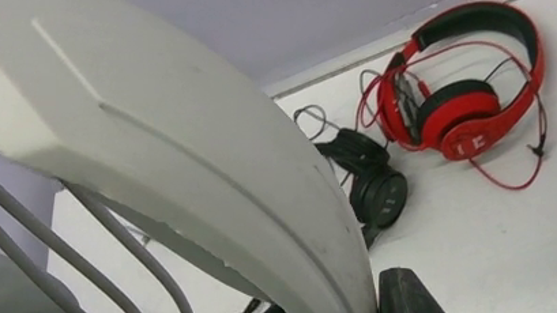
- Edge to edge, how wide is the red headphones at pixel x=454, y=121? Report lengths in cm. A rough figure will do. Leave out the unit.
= 20
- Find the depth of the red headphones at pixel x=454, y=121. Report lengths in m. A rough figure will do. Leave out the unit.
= 0.59
